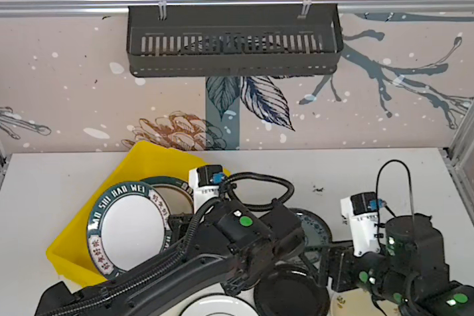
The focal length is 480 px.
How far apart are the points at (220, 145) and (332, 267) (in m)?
0.628
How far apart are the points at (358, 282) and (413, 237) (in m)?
0.137
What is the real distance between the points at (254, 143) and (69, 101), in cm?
48.0
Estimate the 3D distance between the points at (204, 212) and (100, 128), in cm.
73.2
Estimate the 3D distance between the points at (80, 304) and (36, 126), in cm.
85.3
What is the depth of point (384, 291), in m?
0.669
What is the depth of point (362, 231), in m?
0.722
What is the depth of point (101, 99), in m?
1.180
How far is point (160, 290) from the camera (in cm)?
51.0
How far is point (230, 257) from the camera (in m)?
0.549
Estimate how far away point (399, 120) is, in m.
1.225
